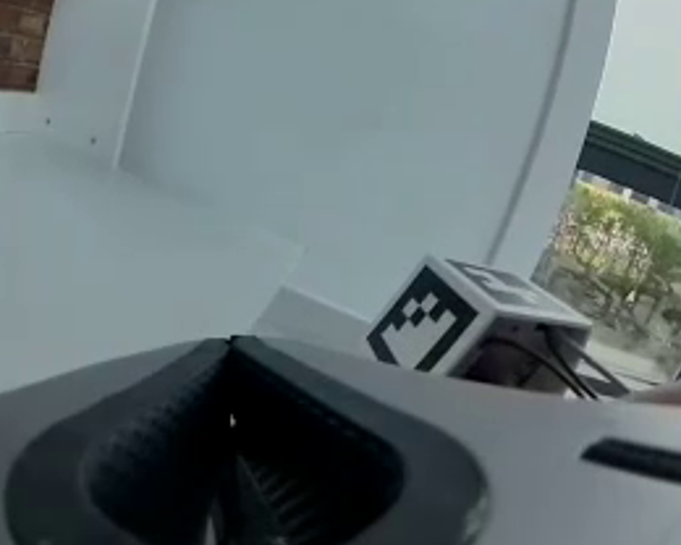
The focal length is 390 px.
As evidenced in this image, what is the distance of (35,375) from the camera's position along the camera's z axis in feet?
0.775

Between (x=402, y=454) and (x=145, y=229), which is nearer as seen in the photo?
(x=402, y=454)

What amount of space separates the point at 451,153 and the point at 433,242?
19.1 cm

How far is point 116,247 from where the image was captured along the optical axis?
1.342 ft

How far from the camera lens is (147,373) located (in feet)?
0.290

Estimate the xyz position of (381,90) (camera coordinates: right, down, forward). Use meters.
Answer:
(0.099, -0.366, 0.778)

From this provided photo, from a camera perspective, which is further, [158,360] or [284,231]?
[284,231]

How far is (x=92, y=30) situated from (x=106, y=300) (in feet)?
1.654

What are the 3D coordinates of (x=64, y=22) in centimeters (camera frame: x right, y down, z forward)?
(-48.3, -42.8, 48.8)

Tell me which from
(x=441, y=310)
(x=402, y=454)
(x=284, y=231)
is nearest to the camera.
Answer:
(x=402, y=454)

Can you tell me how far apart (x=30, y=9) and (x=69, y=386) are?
33.65 inches

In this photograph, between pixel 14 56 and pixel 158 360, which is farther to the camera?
pixel 14 56

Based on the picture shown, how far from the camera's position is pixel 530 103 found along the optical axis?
30.11 inches

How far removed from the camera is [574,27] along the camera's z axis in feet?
2.281

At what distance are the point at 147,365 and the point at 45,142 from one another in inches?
27.99

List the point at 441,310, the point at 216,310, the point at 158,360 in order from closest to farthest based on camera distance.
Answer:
the point at 158,360, the point at 441,310, the point at 216,310

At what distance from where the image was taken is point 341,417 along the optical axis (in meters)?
0.081

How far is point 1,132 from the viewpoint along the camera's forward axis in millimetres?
503

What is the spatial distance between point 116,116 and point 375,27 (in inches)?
21.91

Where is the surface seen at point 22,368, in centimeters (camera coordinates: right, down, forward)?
(-21.5, 8.5, 23.4)

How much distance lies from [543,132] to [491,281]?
0.716 metres

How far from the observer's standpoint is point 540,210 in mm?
839

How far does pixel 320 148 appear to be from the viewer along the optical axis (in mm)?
834
